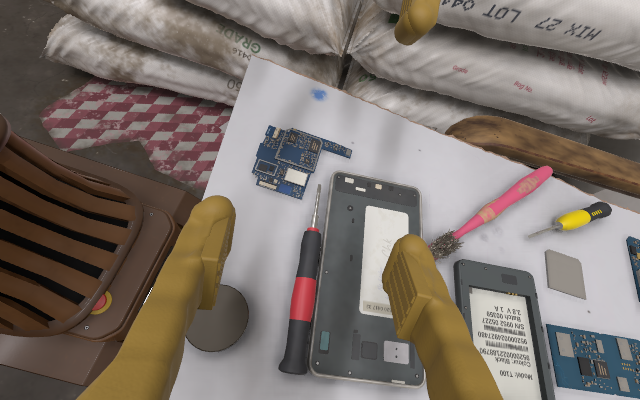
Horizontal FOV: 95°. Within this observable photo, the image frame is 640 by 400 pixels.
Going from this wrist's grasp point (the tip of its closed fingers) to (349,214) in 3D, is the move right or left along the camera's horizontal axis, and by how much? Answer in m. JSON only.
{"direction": "right", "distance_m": 0.026}

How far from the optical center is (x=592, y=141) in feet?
3.797

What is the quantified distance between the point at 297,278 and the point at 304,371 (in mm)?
54

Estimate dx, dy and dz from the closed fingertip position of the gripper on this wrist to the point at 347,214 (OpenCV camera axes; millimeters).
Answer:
(24, -9, 93)

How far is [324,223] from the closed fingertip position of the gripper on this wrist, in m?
0.089

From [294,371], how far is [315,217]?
0.322 feet

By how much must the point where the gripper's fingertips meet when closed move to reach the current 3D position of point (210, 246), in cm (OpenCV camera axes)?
(-3.3, -0.5, -3.7)

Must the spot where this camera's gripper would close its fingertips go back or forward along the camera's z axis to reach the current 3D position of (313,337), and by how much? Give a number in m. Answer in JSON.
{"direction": "forward", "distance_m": 0.052}

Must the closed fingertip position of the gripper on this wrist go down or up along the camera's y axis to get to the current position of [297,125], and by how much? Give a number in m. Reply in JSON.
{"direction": "up", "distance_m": 0.086}

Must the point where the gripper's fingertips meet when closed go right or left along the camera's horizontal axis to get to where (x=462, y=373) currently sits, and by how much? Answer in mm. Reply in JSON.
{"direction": "right", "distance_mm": 40}

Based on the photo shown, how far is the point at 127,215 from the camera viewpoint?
25.38 inches

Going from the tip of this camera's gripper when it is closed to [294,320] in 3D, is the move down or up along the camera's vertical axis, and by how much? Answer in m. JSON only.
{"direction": "down", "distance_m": 0.054}

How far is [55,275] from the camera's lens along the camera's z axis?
535 mm

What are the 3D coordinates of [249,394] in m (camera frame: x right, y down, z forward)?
(-0.042, 0.115, 0.174)

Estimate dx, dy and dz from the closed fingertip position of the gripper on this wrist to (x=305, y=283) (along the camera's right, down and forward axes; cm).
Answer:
(-0.6, 3.4, 5.7)

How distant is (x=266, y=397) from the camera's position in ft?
0.574

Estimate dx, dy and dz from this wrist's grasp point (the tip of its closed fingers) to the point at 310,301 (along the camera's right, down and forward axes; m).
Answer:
(-0.003, 0.044, 0.053)

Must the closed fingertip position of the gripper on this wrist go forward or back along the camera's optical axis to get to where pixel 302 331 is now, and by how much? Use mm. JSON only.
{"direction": "forward", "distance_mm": 45}

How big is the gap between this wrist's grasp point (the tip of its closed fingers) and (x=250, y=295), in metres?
0.086
